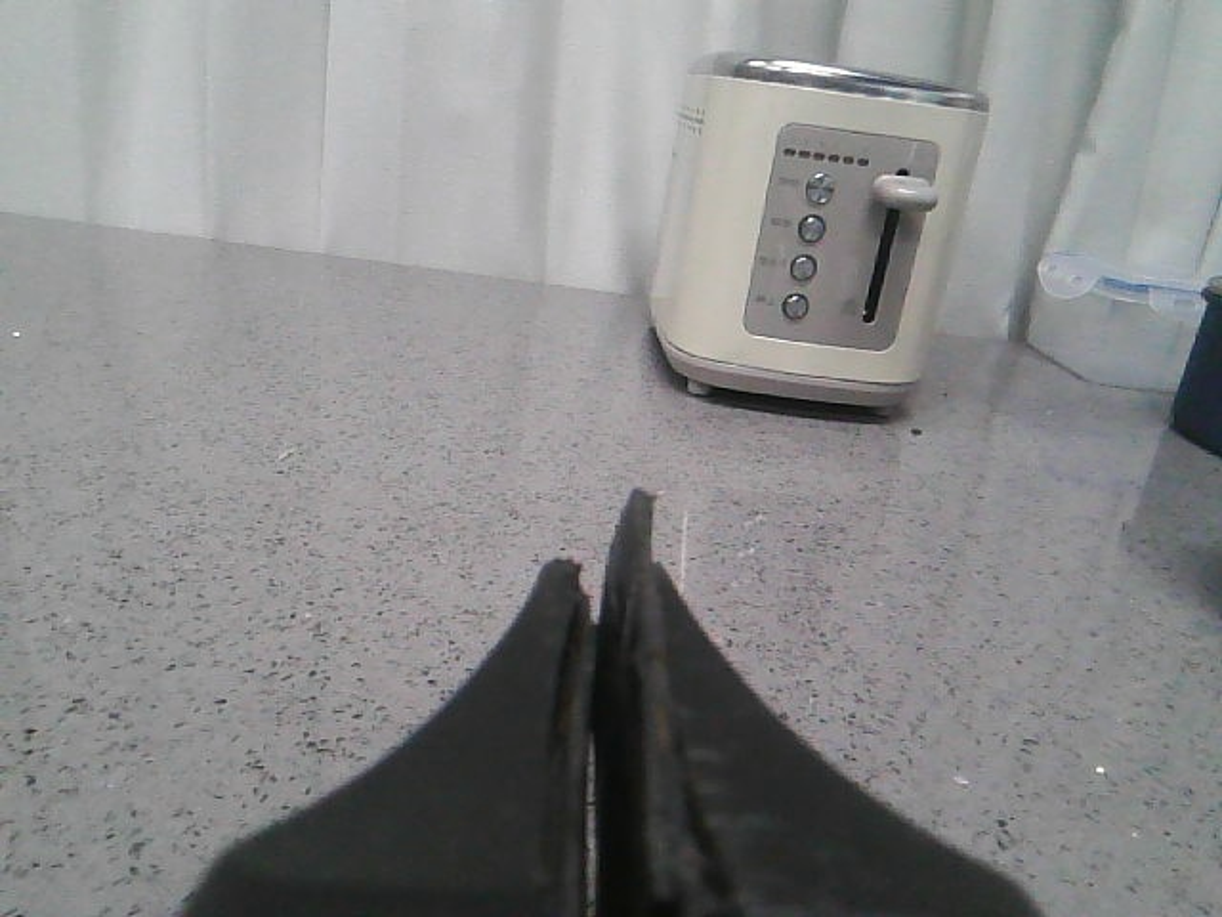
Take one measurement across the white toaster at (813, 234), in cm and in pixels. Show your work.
Real size ≈ 16.6 cm
Edge pixels: (790, 395), (839, 68)
Size in pixels = √((839 - 790)² + (395 - 68)²) = 331 px
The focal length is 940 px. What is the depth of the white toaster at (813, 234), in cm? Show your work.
Distance = focal length · real size / size in pixels = 940 · 16.6 / 331 = 47.1 cm
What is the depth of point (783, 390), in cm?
51.2
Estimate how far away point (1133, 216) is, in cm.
75.2
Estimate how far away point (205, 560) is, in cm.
31.0
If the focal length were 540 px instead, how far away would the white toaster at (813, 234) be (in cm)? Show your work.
Distance = focal length · real size / size in pixels = 540 · 16.6 / 331 = 27.1 cm
